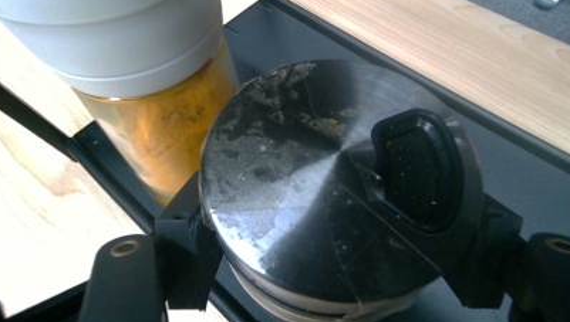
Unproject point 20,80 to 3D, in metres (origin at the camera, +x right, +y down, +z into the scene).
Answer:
(-0.226, -0.069, 0.267)

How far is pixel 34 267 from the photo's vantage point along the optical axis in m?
0.19

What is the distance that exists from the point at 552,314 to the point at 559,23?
1672 millimetres

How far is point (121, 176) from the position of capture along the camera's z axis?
20.7cm

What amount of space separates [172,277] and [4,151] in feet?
0.80

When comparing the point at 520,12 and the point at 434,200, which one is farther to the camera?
the point at 520,12

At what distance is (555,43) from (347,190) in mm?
329

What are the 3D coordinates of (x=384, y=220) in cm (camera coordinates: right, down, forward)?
(2.1, 1.3, 6.5)

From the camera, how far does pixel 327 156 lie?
0.232 ft

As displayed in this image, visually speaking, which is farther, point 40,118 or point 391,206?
point 40,118

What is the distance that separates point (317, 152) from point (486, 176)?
0.18 metres

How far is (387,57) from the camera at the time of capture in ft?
0.87

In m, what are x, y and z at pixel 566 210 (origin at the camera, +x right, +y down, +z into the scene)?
(0.172, 0.030, 0.185)

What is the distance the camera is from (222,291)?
17.6cm

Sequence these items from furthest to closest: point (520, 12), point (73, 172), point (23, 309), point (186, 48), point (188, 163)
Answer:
point (520, 12)
point (73, 172)
point (23, 309)
point (188, 163)
point (186, 48)

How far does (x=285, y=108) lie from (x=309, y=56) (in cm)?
20.5

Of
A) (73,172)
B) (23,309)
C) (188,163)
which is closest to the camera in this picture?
(188,163)

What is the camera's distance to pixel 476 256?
0.233 ft

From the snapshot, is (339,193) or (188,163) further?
(188,163)

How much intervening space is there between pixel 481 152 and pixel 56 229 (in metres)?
0.29

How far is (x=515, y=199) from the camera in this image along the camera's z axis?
0.19 metres

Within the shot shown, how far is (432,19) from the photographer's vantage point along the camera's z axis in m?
0.30

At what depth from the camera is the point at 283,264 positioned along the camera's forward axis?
0.06 m
